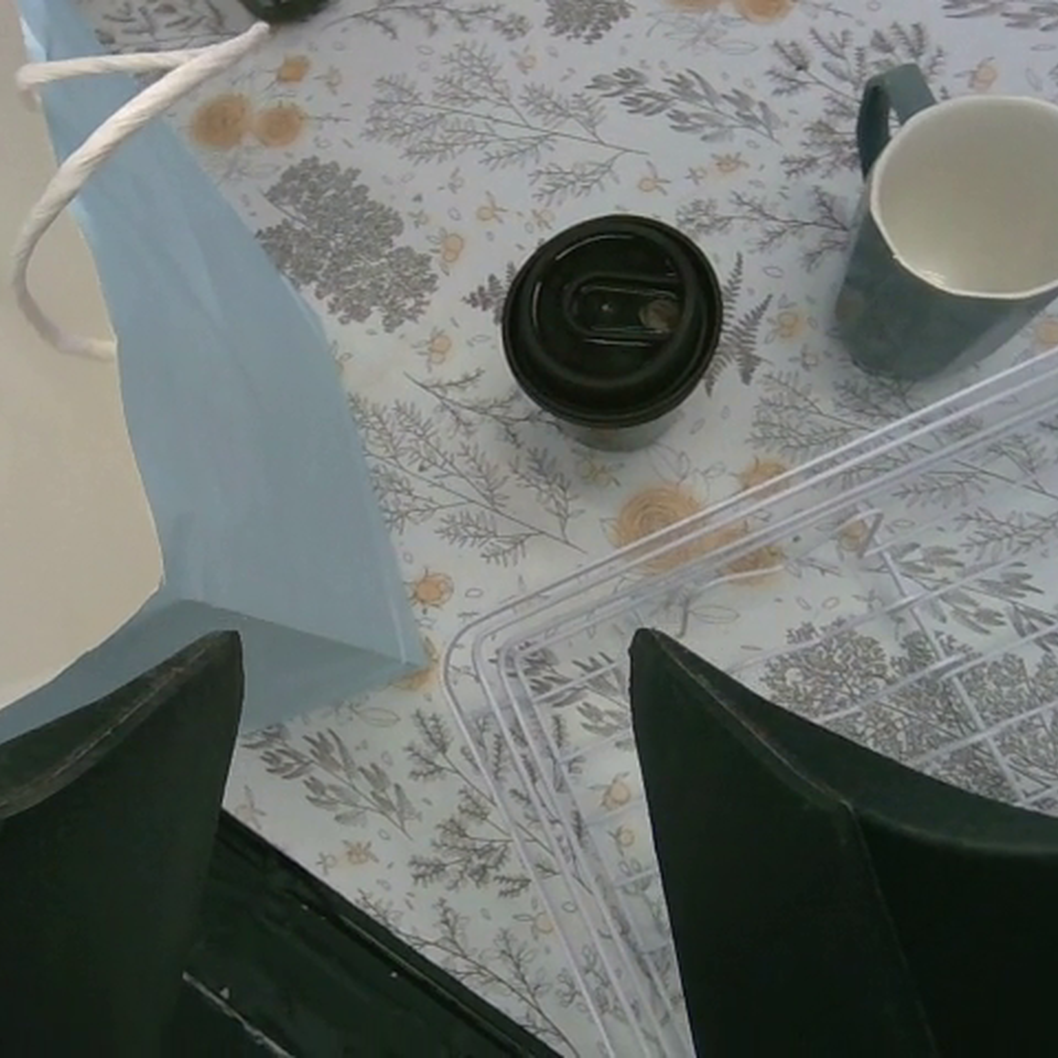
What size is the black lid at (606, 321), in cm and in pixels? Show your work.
Actual span ≈ 8.7 cm
Endpoints: (503, 321), (719, 321)
Apparent span = 719 − 503 = 216 px
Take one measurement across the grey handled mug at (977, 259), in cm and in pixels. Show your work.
Actual span ≈ 9.9 cm
Endpoints: (966, 362), (997, 97)
Apparent span = √((997 − 966)² + (362 − 97)²) = 267 px
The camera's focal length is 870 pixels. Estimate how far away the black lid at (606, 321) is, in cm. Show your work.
Depth = focal length × actual span ÷ apparent span = 870 × 8.7 ÷ 216 = 35.0 cm
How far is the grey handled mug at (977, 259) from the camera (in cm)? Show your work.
Depth = focal length × actual span ÷ apparent span = 870 × 9.9 ÷ 267 = 32.3 cm
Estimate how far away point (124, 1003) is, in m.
0.10
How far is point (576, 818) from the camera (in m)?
0.41
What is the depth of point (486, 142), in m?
0.49
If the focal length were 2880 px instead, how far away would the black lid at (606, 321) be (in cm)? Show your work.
Depth = focal length × actual span ÷ apparent span = 2880 × 8.7 ÷ 216 = 116.0 cm
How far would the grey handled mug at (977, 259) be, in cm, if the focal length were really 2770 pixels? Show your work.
Depth = focal length × actual span ÷ apparent span = 2770 × 9.9 ÷ 267 = 102.7 cm
